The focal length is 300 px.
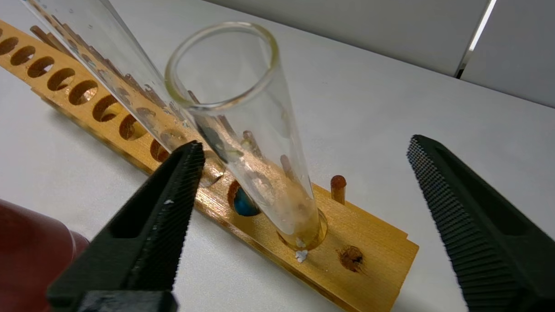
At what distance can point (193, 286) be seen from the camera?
21.5cm

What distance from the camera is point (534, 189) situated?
0.21 m

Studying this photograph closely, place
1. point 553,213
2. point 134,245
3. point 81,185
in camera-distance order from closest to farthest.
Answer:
point 134,245, point 553,213, point 81,185

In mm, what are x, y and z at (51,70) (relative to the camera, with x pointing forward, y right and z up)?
(224, -168, 64)

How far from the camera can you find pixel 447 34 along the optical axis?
0.24m

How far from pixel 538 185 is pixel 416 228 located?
93mm

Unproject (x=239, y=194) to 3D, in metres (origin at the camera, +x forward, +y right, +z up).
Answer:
(0.149, -0.019, -0.019)

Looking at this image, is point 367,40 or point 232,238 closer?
point 232,238

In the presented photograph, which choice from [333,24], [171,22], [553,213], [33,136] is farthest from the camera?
[171,22]

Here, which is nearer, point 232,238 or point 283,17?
point 232,238

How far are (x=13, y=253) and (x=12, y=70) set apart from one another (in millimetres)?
151

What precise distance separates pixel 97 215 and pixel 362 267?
23.5cm

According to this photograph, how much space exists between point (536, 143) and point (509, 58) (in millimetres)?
69

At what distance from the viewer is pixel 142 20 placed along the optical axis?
40.7cm

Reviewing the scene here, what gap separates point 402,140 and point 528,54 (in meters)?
0.11

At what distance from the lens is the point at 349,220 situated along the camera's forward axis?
0.13 metres

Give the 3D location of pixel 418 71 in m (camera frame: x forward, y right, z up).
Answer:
(0.277, 0.132, 0.080)

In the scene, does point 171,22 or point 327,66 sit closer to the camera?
point 327,66

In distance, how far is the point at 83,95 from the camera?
21.6cm

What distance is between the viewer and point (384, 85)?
10.86 inches

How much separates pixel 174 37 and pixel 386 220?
326 mm

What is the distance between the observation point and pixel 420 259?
0.20 metres

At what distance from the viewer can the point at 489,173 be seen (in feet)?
0.71
